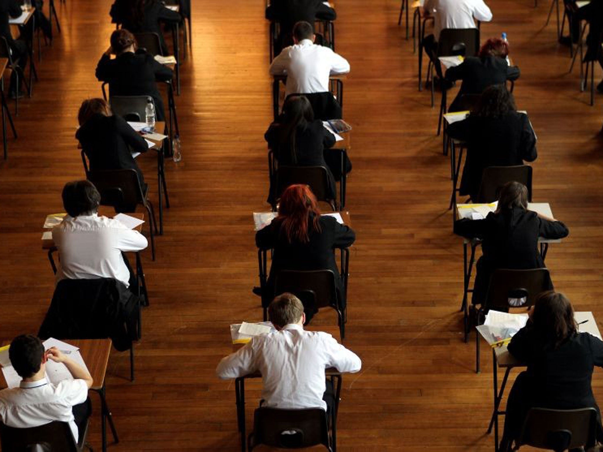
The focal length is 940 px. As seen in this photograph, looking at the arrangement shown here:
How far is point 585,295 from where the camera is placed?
22.2 feet

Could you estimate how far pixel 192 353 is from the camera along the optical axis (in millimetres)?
6250

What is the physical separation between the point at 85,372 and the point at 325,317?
7.58ft

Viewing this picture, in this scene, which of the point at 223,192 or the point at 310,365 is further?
the point at 223,192

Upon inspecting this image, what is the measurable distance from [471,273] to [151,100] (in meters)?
2.96

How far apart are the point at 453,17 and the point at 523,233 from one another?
156 inches

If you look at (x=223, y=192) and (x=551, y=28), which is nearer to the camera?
(x=223, y=192)

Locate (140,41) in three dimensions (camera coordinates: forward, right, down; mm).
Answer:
(9125, -1554, -1784)

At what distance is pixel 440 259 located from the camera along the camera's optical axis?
7.21 meters

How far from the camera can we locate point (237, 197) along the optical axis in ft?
26.4

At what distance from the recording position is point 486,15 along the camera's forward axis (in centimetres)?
924

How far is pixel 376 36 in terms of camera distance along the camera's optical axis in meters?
11.1

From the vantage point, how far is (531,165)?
7.83 meters

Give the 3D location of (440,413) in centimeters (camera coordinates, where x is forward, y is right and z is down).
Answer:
(575, 85, 114)

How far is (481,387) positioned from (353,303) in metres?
1.20

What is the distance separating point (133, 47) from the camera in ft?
26.5

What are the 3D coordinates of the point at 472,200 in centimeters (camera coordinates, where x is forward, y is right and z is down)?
(717, 130, -19)

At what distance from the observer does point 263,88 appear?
9.96 meters

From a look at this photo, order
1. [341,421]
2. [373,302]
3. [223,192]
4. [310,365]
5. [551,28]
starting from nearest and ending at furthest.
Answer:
1. [310,365]
2. [341,421]
3. [373,302]
4. [223,192]
5. [551,28]

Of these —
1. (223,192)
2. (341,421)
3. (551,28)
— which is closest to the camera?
(341,421)

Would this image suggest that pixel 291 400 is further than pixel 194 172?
No

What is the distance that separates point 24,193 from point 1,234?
0.65m

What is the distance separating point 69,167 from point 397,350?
378 cm
